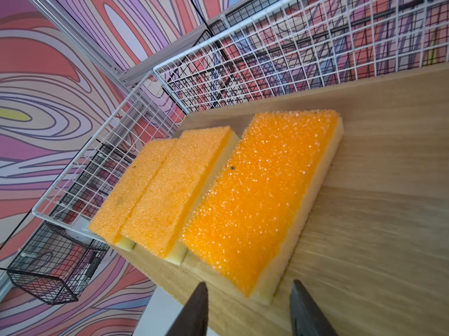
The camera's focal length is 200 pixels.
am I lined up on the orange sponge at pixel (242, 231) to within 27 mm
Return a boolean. True
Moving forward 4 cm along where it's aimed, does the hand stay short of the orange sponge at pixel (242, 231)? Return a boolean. False
